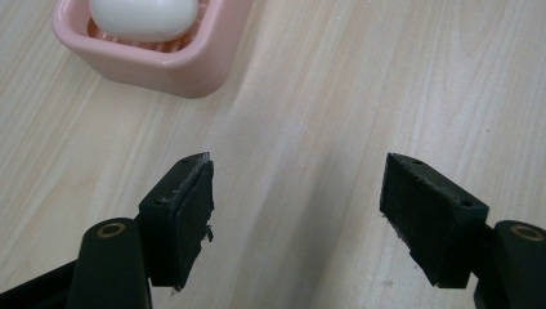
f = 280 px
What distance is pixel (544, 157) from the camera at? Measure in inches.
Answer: approx. 5.5 inches
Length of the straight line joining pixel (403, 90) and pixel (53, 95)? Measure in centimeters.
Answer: approx. 20.2 centimeters
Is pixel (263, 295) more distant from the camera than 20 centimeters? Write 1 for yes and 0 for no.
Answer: 0
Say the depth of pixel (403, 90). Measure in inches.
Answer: approx. 5.9 inches
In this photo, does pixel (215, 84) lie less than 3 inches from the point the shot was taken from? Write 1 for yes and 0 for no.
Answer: 0
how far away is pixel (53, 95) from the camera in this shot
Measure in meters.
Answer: approx. 0.165 meters
